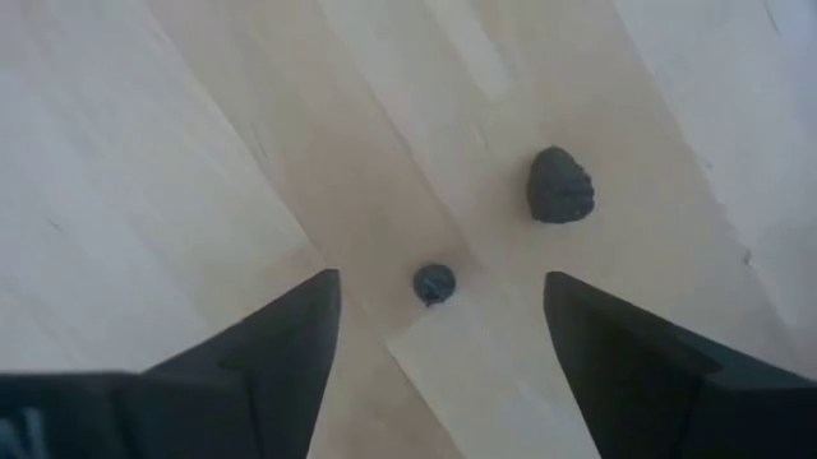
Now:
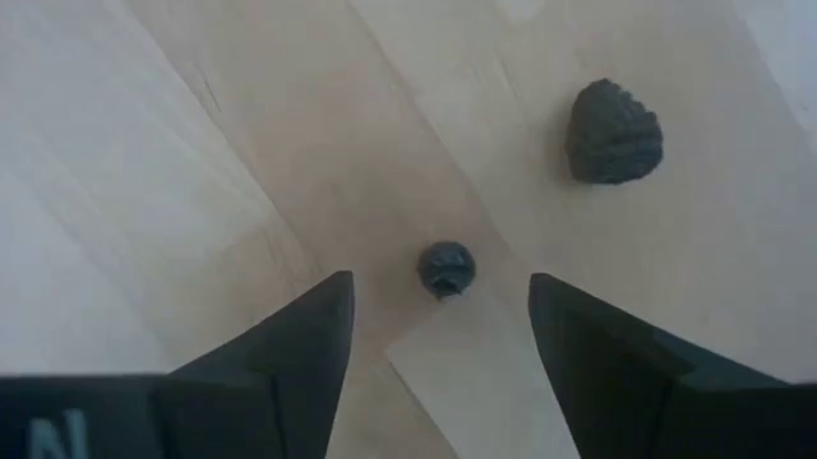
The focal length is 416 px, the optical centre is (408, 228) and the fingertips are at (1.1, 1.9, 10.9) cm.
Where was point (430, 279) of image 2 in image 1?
[422, 291]
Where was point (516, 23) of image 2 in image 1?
[492, 99]
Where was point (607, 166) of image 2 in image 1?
[554, 213]
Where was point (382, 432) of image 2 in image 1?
[383, 409]
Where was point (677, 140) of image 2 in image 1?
[608, 195]
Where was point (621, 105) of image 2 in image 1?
[566, 167]
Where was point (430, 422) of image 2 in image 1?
[421, 402]
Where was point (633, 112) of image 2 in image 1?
[574, 175]
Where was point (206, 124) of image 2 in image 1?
[254, 169]
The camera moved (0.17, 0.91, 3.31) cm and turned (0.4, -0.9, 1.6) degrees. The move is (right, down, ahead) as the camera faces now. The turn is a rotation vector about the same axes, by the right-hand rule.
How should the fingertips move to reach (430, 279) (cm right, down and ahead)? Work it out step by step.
Match in image 1: (422, 291)
Lens distortion: small
Corrected for the turn = (422, 291) rotated by (-0.4, 0.9, -1.6) degrees = (430, 294)
Disparity in y = 294 - 279 = 15 px
Pixels from centre = 294 - 228 = 66 px
Depth = (focal length * move down - pixels from centre * move ahead) / disparity = (416 * 0.91 - 66 * 3.31) / 15 = (378.56 - 218.46) / 15 = 160.1 / 15 = 10.7 cm
Right of the camera = (x - centre x) * depth / focal length = (430 - 408) * 10.7 / 416 = 0.6 cm
Down from the camera = (y - centre y) * depth / focal length = (279 - 228) * 10.7 / 416 = 1.3 cm
Offset = (right, down, depth) - fingertips = (0.6, 1.3, 10.7) - (1.1, 1.9, 10.9) = (-0.5, -0.6, -0.2) cm
Would closing now pinch that exact spot? yes
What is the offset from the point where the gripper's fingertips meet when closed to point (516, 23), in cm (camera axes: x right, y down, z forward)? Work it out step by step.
Match in image 1: (492, 99)
Lens distortion: small
Corrected for the turn = (492, 99) rotated by (-0.4, 0.9, -1.6) degrees = (495, 99)
Disparity in y = 99 - 23 = 76 px
Pixels from centre = 99 - 228 = -129 px
Depth = (focal length * move down - pixels from centre * move ahead) / disparity = (416 * 0.91 - (-129) * 3.31) / 76 = (378.56 - (-426.99)) / 76 = 805.55 / 76 = 10.6 cm
Right of the camera = (x - centre x) * depth / focal length = (516 - 408) * 10.6 / 416 = 2.8 cm
Down from the camera = (y - centre y) * depth / focal length = (23 - 228) * 10.6 / 416 = -5.2 cm
Offset = (right, down, depth) - fingertips = (2.8, -5.2, 10.6) - (1.1, 1.9, 10.9) = (1.7, -7.1, -0.3) cm
Would closing now pinch that exact spot? no
